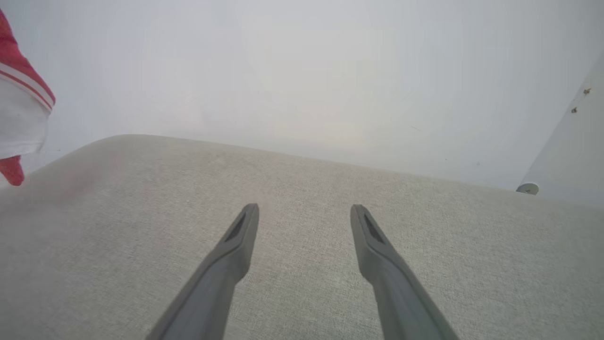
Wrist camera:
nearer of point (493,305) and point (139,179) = point (493,305)
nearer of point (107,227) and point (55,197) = point (107,227)
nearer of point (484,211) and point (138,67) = point (484,211)
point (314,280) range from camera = 227 millimetres
